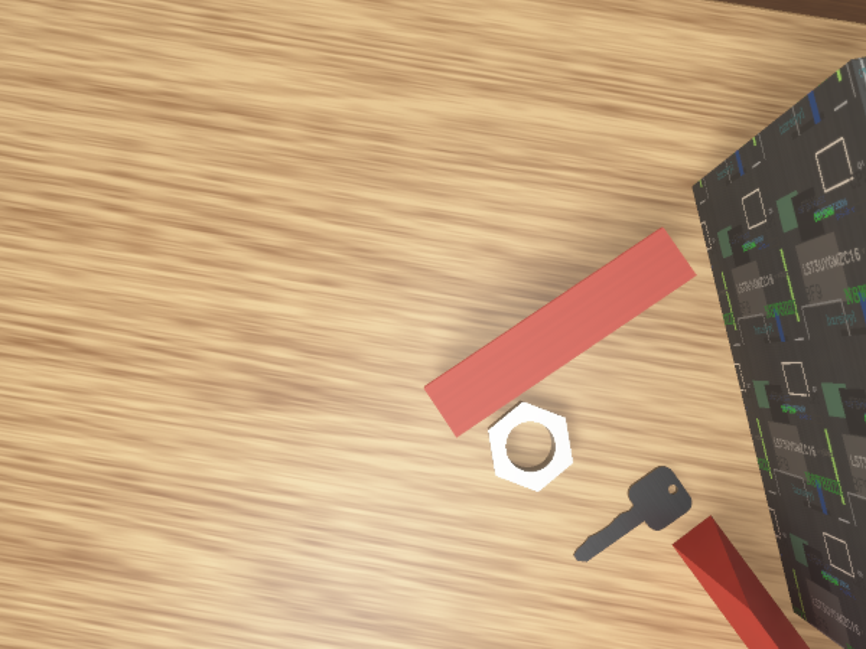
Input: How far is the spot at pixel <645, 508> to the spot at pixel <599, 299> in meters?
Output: approximately 0.112 meters
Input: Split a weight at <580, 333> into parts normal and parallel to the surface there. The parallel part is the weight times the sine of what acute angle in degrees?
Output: approximately 0 degrees
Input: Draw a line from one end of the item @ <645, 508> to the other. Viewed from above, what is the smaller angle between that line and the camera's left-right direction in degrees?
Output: approximately 34 degrees
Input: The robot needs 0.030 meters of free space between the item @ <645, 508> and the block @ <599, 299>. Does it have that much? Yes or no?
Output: yes
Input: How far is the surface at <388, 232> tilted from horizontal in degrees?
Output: approximately 0 degrees
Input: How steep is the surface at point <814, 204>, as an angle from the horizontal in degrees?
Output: approximately 90 degrees
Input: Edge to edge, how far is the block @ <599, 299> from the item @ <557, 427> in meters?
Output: approximately 0.007 meters
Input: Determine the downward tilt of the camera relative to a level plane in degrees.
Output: approximately 86 degrees
